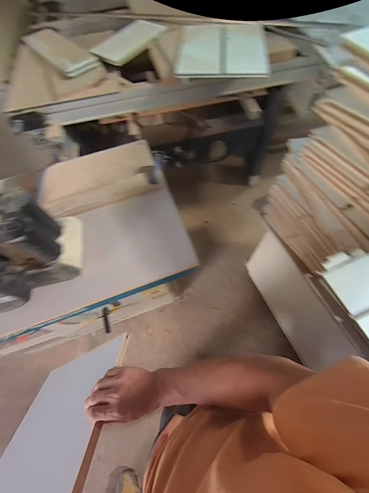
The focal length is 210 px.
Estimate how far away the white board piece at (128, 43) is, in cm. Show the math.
Opposite edges: (102, 60), (158, 24)
Real size ~ 30.4 cm
Size in the image = sqrt((158 - 102)**2 + (60 - 24)**2) = 67 px
Depth = focal length * real size / size in the image = 210 * 30.4 / 67 = 95.3 cm
